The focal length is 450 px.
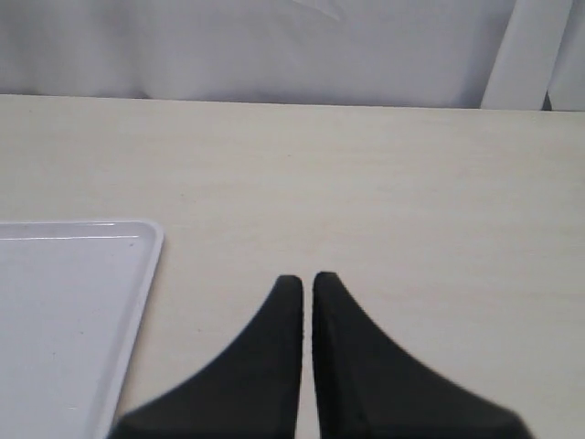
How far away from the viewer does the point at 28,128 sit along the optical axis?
0.609 metres

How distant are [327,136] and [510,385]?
376 mm

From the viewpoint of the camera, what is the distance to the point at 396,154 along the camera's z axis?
1.853 ft

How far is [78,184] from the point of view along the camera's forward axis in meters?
0.498

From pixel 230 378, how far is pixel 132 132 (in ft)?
1.925

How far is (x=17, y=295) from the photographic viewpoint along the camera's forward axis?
364mm

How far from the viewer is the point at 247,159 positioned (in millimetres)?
548

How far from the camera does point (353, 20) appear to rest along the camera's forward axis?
0.640 m

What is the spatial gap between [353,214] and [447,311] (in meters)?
0.139

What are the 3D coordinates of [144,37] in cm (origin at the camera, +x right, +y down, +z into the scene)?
(-21.1, -23.4, 65.3)

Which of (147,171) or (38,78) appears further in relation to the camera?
(38,78)

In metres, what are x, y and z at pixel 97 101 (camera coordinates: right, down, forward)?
(-0.295, -0.151, 0.690)

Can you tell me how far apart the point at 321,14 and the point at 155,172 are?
12.81 inches

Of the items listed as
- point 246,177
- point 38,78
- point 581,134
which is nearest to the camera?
point 246,177

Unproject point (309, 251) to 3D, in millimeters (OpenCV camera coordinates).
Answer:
(16, 46, 411)

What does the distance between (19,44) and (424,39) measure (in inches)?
23.08

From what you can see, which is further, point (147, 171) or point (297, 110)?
point (297, 110)

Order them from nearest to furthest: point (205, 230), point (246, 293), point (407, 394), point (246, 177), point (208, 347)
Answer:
point (407, 394) < point (208, 347) < point (246, 293) < point (205, 230) < point (246, 177)

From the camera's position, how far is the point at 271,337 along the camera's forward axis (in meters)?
0.082

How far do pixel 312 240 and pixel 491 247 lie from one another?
16.6cm

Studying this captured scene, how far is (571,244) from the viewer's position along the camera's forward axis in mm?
428

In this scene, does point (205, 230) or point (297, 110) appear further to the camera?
point (297, 110)

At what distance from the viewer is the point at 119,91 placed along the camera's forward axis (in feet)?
2.308
